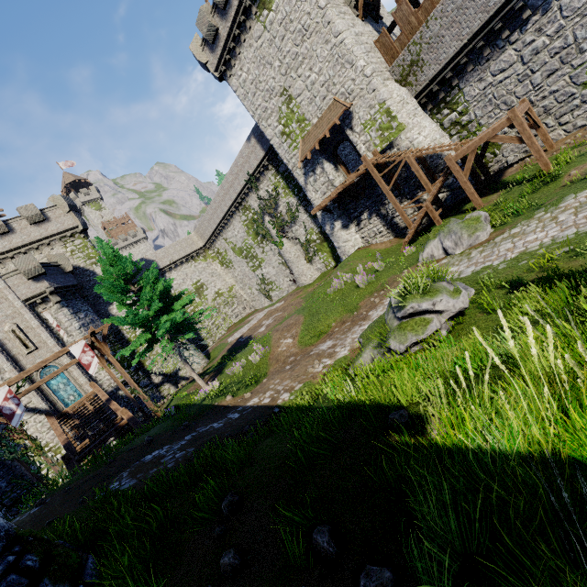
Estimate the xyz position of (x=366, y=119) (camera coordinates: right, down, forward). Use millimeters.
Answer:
(5015, -11955, 20188)

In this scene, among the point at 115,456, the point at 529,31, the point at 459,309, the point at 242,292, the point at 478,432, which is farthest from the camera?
the point at 242,292

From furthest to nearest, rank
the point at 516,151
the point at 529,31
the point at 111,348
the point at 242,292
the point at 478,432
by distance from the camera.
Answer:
1. the point at 242,292
2. the point at 111,348
3. the point at 516,151
4. the point at 529,31
5. the point at 478,432

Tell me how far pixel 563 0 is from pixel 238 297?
139 ft

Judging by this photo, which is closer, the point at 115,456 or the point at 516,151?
the point at 115,456

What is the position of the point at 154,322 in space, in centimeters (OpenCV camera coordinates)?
(-826, 172, 1744)

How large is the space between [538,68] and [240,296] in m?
40.7

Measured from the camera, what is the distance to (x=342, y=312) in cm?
1573

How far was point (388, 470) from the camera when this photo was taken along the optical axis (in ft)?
11.5

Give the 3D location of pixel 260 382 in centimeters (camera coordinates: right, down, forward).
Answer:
(-160, 423, 1404)

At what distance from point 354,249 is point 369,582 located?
24.7 meters

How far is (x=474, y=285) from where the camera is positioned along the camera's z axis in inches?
361

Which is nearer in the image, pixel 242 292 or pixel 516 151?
pixel 516 151

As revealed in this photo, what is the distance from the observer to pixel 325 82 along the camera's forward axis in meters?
20.5

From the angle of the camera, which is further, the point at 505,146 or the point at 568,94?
the point at 505,146

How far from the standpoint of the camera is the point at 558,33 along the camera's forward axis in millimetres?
13984

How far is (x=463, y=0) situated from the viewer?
15.3 m

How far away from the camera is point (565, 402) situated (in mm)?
3068

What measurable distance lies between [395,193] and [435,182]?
11.9ft

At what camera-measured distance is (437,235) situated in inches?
546

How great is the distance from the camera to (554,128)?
52.5 feet

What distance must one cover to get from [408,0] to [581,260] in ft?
72.5

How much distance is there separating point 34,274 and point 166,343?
1603 cm
